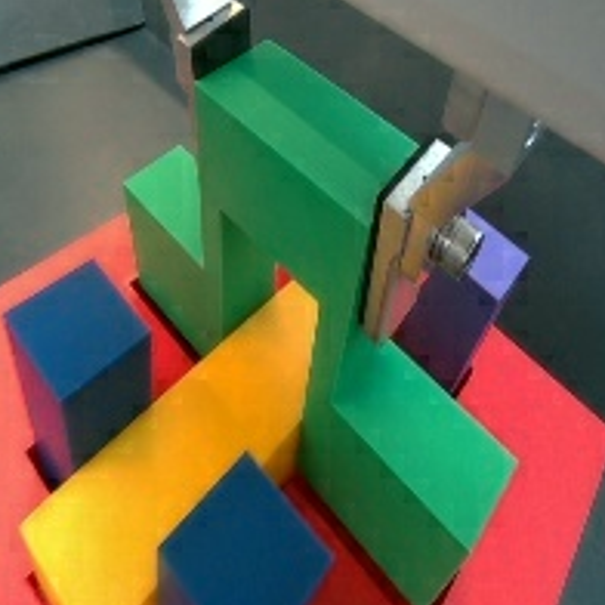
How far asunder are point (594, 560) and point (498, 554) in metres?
0.111

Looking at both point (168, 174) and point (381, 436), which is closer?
point (381, 436)

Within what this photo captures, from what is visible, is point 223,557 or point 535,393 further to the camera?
point 535,393

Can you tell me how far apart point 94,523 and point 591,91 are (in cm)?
13.6

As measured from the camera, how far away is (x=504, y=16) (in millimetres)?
67

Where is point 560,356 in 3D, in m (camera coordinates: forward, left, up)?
(0.311, -0.162, -0.026)

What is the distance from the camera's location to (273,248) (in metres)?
0.136

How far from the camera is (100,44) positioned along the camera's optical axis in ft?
1.412

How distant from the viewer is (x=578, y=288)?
298mm

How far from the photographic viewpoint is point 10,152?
0.329 m

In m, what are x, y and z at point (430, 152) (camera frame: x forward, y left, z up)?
(0.112, -0.029, 0.025)

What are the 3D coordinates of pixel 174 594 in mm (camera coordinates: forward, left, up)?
(110, 30, -52)

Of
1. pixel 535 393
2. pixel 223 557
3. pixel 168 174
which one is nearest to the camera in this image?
pixel 223 557

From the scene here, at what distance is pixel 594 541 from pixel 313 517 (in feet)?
0.594

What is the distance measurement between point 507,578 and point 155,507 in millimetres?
133

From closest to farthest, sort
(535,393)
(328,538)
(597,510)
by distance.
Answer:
(328,538)
(535,393)
(597,510)

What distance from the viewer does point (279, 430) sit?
0.163 m

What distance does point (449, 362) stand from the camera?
20.7 centimetres

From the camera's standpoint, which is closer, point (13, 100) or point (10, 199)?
point (10, 199)

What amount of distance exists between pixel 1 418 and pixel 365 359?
5.30 inches

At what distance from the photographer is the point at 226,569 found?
0.352 ft

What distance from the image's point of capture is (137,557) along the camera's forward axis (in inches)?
5.12
